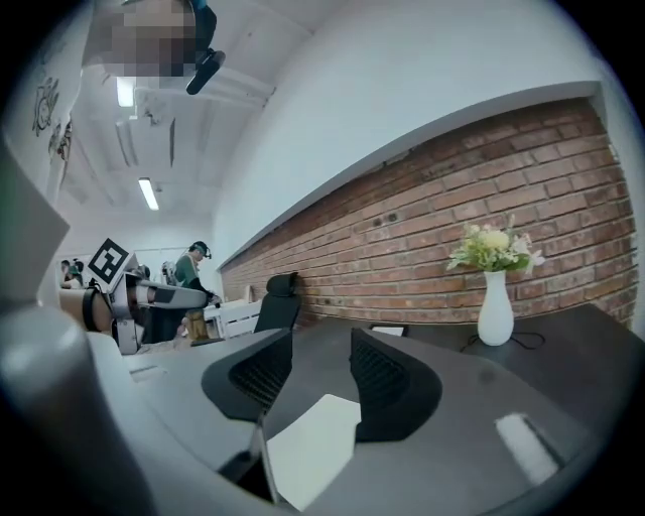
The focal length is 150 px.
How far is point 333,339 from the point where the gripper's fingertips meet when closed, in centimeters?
54.2

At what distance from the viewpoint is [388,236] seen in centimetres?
59.7

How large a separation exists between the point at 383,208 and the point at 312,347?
629 mm

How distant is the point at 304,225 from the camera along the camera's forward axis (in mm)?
978

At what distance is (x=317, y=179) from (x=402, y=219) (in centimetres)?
41.9

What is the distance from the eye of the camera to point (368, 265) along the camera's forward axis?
2.210 ft

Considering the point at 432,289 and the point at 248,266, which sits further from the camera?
the point at 248,266

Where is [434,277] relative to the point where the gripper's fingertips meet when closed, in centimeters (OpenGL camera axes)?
(41.9, -2.4, -36.9)

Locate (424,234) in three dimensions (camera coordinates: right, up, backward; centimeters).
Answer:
(38.0, 8.1, -49.5)

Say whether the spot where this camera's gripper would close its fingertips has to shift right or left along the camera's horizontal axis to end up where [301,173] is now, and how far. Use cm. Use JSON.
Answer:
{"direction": "left", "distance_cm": 9.8}

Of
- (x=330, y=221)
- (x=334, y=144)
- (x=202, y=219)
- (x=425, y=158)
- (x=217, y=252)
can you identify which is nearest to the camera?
(x=425, y=158)

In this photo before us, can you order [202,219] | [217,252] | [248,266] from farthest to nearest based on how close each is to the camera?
1. [202,219]
2. [217,252]
3. [248,266]

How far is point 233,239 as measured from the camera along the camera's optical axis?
6.161ft

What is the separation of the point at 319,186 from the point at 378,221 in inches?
12.26

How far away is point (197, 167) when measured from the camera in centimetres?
210.7

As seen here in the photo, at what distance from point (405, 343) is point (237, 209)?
2.06 meters

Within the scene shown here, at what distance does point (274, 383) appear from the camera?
0.07 metres

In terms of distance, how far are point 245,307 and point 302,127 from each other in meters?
1.36

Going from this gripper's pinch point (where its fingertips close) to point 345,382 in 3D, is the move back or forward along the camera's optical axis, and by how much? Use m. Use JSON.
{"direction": "forward", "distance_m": 0.208}

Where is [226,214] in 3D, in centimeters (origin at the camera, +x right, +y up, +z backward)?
(-153.6, 68.3, -218.8)

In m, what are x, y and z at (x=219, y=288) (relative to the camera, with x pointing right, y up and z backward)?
(-2.838, -0.903, -3.735)

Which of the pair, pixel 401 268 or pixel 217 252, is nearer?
pixel 401 268

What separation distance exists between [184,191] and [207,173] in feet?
2.97

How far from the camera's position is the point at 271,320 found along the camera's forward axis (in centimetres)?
92.8

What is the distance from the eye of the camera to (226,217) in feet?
7.22

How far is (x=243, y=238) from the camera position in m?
1.54
